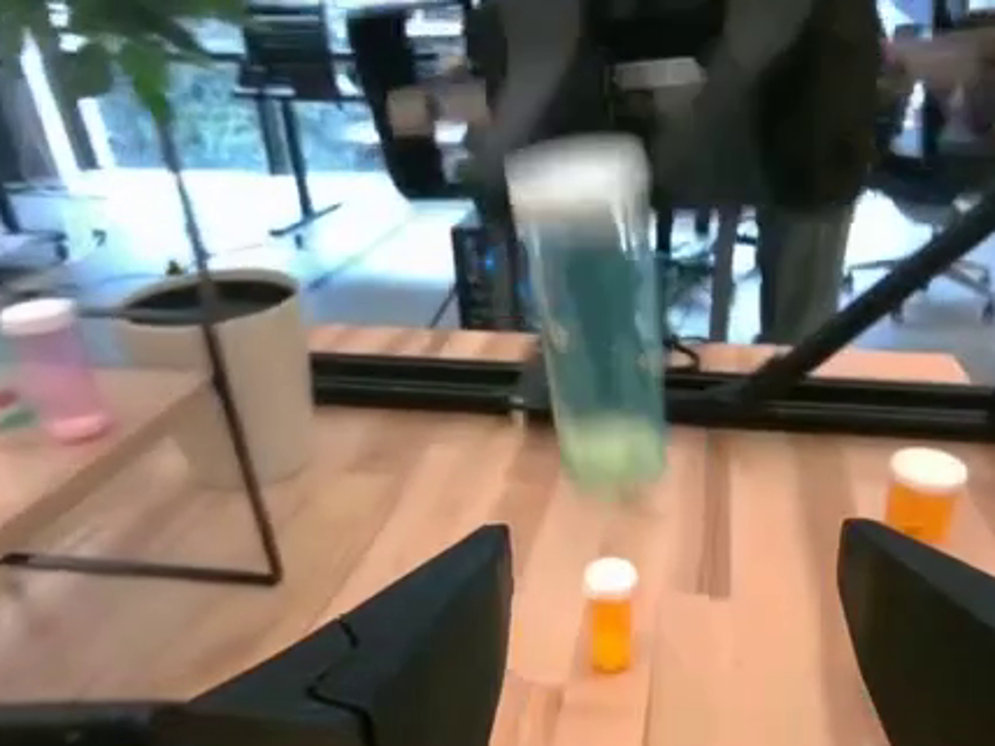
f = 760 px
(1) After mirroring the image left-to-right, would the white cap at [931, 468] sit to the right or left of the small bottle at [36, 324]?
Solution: left
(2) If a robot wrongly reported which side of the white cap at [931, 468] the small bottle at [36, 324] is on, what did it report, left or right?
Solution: right
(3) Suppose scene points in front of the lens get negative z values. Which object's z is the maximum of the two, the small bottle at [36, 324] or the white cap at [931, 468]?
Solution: the small bottle
